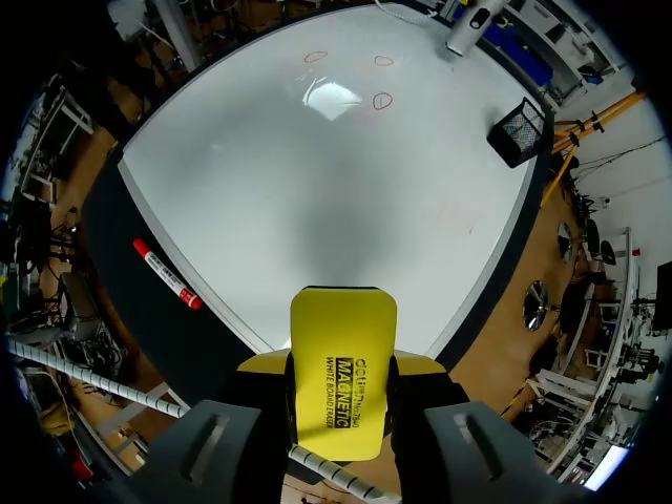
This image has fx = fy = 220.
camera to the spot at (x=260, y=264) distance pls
225 millimetres.
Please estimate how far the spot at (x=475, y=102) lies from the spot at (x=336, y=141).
303 millimetres.
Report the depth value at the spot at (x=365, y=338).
86 millimetres.
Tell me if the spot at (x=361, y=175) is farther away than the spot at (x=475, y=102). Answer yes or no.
No.
